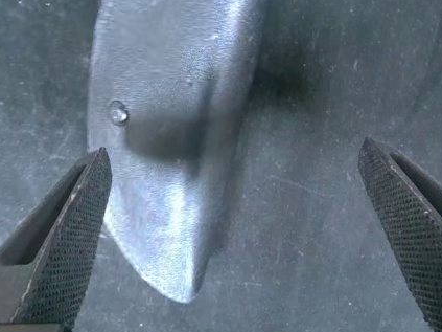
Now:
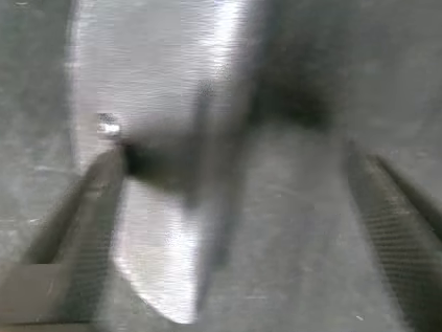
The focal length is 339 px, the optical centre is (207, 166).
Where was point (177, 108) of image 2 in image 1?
[184, 95]
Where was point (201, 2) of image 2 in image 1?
[209, 2]
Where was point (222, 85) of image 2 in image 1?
[223, 74]
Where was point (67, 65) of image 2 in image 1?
[86, 59]
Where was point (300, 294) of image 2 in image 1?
[294, 280]
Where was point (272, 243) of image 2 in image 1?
[268, 229]
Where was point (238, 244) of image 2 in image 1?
[237, 230]
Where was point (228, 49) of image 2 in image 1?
[229, 43]
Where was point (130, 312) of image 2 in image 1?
[133, 298]
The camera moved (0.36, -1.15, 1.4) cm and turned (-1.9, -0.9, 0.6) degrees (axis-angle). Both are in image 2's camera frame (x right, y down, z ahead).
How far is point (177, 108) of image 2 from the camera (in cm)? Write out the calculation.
Same point in image 1: (184, 95)
Lens distortion: small
Corrected for the turn = (184, 95) rotated by (1.9, 0.9, -0.6) degrees = (188, 83)
Parallax in y = 83 - 108 = -25 px
Pixels from centre = 83 - 166 = -83 px
Depth = (focal length · move down - pixels from centre · move ahead) / parallax = (339 · (-1.15) - (-83) · 1.4) / (-25) = (-389.85 - (-116.2)) / (-25) = -273.65 / (-25) = 10.9 cm
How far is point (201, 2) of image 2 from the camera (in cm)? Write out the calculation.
Same point in image 1: (209, 2)
Lens distortion: small
Corrected for the turn = (209, 2) rotated by (1.9, 0.9, -0.6) degrees = (213, -12)
Parallax in y = -12 - 2 = -14 px
Pixels from centre = -12 - 166 = -178 px
Depth = (focal length · move down - pixels from centre · move ahead) / parallax = (339 · (-1.15) - (-178) · 1.4) / (-14) = (-389.85 - (-249.2)) / (-14) = -140.65 / (-14) = 10.0 cm
